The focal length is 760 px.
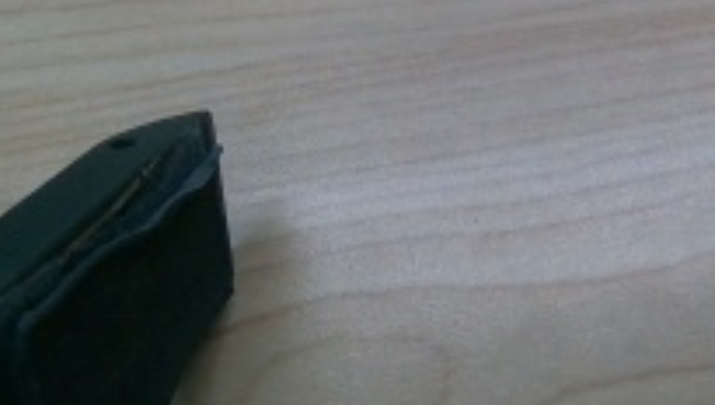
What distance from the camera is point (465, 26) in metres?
0.111

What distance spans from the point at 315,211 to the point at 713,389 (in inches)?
2.20

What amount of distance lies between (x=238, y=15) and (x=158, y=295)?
2.15 inches

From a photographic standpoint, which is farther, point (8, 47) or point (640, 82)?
point (8, 47)

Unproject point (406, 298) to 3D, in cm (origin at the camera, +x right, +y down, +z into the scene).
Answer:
(0.7, 1.2, 9.9)

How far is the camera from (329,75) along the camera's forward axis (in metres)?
0.112

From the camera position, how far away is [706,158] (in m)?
0.097

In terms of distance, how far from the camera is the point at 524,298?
0.315ft

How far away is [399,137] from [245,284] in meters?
0.028

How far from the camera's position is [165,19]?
0.398 ft

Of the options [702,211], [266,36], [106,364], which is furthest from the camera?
[266,36]

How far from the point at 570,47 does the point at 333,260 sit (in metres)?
0.045

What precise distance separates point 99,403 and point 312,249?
1.47 inches

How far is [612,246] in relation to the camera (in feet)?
0.314

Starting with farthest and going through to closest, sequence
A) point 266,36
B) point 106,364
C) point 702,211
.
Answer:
point 266,36 > point 702,211 > point 106,364

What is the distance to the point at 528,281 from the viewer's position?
0.097 metres

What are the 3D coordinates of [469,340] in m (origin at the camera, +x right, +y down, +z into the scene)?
(0.014, 0.017, 0.096)

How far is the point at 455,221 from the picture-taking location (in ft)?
0.332

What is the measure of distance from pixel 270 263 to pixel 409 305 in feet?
0.064

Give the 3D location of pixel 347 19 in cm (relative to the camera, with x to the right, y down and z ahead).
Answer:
(-0.1, -2.8, 11.5)

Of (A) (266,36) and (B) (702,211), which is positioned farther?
(A) (266,36)

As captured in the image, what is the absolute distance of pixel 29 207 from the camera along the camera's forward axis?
74mm

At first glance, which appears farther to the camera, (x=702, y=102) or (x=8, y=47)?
(x=8, y=47)
